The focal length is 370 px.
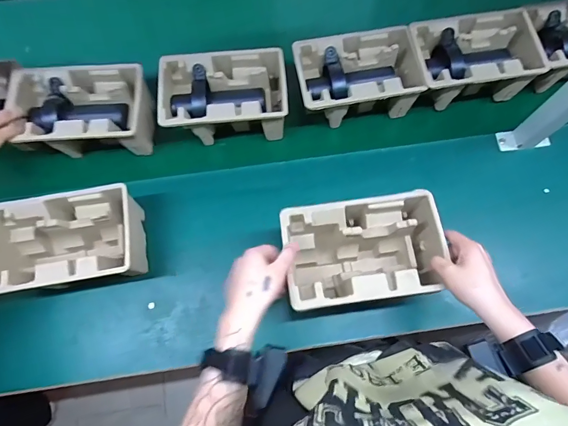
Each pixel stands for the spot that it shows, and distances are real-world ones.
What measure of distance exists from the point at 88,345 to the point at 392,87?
70.0 centimetres

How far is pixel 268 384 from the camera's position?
42.7 cm

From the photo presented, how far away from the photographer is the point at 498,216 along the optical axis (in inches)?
58.39

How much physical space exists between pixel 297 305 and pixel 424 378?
0.664 feet

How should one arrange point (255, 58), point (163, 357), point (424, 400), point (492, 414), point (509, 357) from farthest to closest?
point (255, 58), point (163, 357), point (509, 357), point (424, 400), point (492, 414)

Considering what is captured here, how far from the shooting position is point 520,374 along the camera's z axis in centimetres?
39.3

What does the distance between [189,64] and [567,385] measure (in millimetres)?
719

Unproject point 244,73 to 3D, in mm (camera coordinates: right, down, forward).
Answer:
(-75, -263, 696)

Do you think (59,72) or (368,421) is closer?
(368,421)

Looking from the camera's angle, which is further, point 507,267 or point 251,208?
point 507,267

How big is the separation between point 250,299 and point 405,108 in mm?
498

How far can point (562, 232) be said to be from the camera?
139.5 cm

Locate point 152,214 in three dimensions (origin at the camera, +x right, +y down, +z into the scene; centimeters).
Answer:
(-23.2, 0.3, 65.7)

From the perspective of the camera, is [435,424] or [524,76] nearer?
[435,424]

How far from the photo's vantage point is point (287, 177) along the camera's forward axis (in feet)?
2.32

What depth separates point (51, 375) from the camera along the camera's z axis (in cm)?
66.2

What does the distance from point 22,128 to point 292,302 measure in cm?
56.6

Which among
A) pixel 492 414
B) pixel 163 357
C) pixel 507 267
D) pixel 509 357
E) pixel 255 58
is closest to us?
pixel 492 414

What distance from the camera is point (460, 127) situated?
81.2 cm

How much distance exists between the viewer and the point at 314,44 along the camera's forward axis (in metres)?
0.68

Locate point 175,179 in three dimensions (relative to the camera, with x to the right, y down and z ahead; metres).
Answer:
(-0.194, -0.060, 0.663)

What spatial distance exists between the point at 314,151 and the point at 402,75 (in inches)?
9.20

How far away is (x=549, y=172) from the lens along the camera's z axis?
123.1 cm
